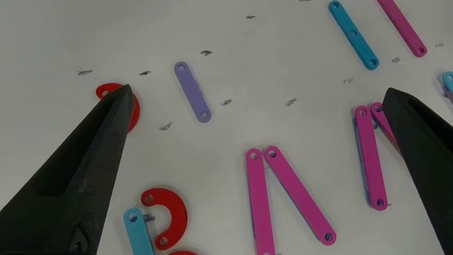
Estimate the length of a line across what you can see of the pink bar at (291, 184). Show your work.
Actual size ≈ 13.2 cm
Endpoints: (267, 147), (332, 244)
Size in the image = √((332 - 267)² + (244 - 147)²) = 117 px
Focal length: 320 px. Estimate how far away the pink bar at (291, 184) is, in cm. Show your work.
Distance from the camera = focal length × actual size / size in the image = 320 × 13.2 / 117 = 36.1 cm
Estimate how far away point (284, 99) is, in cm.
42.9
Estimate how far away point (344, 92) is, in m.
0.439
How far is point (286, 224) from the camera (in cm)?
37.8
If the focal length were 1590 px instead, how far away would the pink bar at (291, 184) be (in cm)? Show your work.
Distance from the camera = focal length × actual size / size in the image = 1590 × 13.2 / 117 = 179.4 cm
